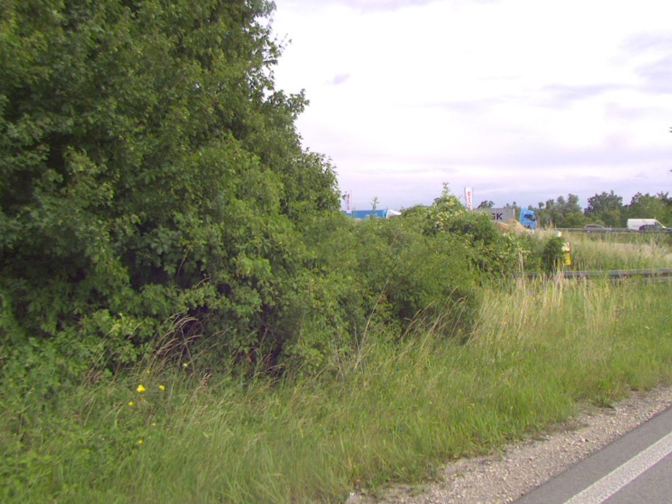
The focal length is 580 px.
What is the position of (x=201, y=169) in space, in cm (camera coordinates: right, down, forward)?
(-117, -69, 494)

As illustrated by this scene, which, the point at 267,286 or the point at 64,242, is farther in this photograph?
the point at 267,286

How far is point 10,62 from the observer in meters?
3.79

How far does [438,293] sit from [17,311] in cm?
494

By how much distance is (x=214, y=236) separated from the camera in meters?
5.48

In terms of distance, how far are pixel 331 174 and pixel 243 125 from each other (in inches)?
79.8

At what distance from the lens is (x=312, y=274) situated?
238 inches

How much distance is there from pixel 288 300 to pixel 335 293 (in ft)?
1.83

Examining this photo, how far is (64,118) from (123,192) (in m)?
0.98

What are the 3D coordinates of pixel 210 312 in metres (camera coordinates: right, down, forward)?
(-1.34, 0.61, 6.12)

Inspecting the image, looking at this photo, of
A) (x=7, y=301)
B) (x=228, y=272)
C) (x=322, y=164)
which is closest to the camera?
(x=7, y=301)

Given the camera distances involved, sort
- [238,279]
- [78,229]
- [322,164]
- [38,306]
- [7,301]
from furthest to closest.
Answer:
1. [322,164]
2. [238,279]
3. [38,306]
4. [7,301]
5. [78,229]

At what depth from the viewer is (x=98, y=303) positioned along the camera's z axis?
5377mm

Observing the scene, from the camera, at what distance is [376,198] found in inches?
301

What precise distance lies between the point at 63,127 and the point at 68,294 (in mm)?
1622

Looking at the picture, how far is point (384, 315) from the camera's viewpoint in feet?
25.7

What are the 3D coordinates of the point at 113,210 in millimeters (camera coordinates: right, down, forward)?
(-1989, -351, 5096)

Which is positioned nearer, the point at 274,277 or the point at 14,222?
the point at 14,222

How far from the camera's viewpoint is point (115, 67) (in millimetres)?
4455

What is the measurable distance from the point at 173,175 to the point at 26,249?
1.30m

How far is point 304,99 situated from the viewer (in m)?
7.95

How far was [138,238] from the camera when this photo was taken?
564cm

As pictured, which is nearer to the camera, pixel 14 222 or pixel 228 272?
pixel 14 222
